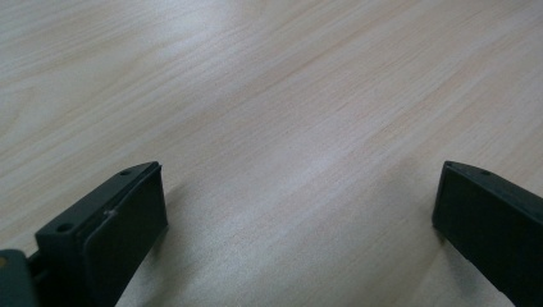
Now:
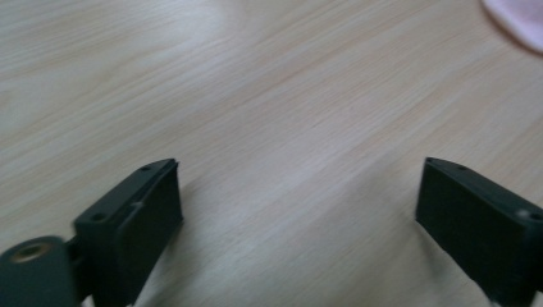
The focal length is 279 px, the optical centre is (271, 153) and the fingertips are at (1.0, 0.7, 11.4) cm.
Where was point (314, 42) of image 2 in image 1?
[332, 27]
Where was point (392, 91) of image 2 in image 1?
[414, 73]
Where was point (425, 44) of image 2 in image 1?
[448, 22]
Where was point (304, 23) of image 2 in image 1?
[320, 8]
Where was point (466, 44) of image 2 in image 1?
[493, 19]
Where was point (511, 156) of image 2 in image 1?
out of view
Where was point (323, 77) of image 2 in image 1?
[342, 62]
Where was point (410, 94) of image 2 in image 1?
[434, 74]
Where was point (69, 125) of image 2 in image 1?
[80, 126]
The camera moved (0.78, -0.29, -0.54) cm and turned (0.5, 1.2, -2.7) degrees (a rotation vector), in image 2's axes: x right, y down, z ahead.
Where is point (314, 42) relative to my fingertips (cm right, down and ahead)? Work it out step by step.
In image 1: (332, 27)
Lens distortion: small
With the camera's turn undone = (332, 27) rotated by (-0.5, -1.2, 2.7) degrees = (331, 33)
Parallax in x = 331 - 314 = 17 px
Pixels from centre = 331 - 271 = 60 px
Depth = (focal length · move right - pixels from centre · move ahead) / parallax = (279 · 0.78 - 60 · (-0.54)) / 17 = (217.62 - (-32.4)) / 17 = 250.02 / 17 = 14.7 cm
Right of the camera = (x - centre x) · depth / focal length = (314 - 271) · 14.7 / 279 = 2.3 cm
Down from the camera = (y - centre y) · depth / focal length = (42 - 153) · 14.7 / 279 = -5.8 cm
From the fingertips = (right, down, depth) - fingertips = (2.3, -5.8, 14.7) - (1.0, 0.7, 11.4) = (1.3, -6.5, 3.3) cm
Is that point where the fingertips would close? no
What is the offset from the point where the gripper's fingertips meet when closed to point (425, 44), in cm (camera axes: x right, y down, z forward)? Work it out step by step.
In image 1: (448, 22)
Lens distortion: small
With the camera's turn undone = (448, 22) rotated by (-0.5, -1.2, 2.7) degrees = (445, 35)
Parallax in x = 445 - 425 = 20 px
Pixels from centre = 445 - 271 = 174 px
Depth = (focal length · move right - pixels from centre · move ahead) / parallax = (279 · 0.78 - 174 · (-0.54)) / 20 = (217.62 - (-93.96)) / 20 = 311.58 / 20 = 15.6 cm
Right of the camera = (x - centre x) · depth / focal length = (425 - 271) · 15.6 / 279 = 8.6 cm
Down from the camera = (y - centre y) · depth / focal length = (44 - 153) · 15.6 / 279 = -6.1 cm
From the fingertips = (right, down, depth) - fingertips = (8.6, -6.1, 15.6) - (1.0, 0.7, 11.4) = (7.6, -6.8, 4.2) cm
Is that point where the fingertips would close? no
